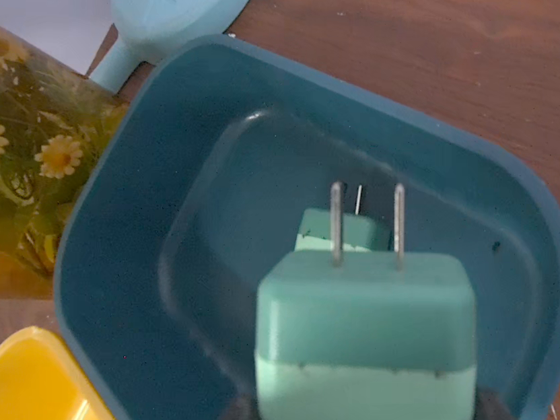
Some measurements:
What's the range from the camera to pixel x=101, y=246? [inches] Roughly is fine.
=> 11
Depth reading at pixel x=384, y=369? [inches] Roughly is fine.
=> 3
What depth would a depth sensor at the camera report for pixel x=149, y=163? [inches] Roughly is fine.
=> 11
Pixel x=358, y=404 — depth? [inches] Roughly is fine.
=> 3
